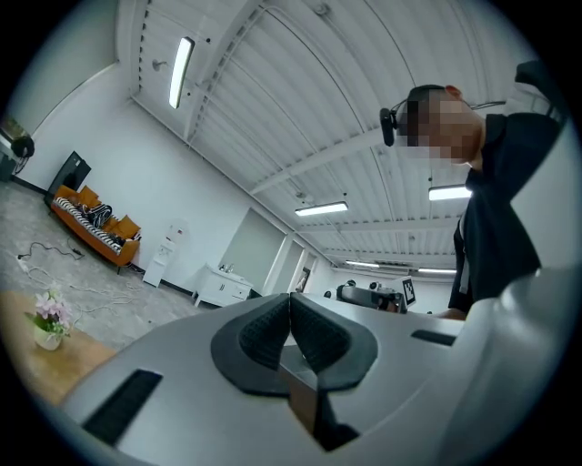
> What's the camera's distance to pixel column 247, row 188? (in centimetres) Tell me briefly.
Along the camera's viewing axis, pixel column 247, row 188 is 319.8 cm out.
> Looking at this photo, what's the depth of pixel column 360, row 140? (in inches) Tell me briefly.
Looking through the camera, pixel column 360, row 140 is about 53.0 in away.
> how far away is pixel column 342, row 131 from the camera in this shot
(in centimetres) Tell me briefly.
The depth of pixel column 342, row 131 is 144.3 cm.
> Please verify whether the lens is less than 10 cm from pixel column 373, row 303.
no
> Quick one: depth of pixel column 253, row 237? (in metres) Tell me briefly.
Relative to the camera, pixel column 253, row 237 sits at a depth of 3.551 m.
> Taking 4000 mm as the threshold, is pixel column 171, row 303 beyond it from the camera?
no
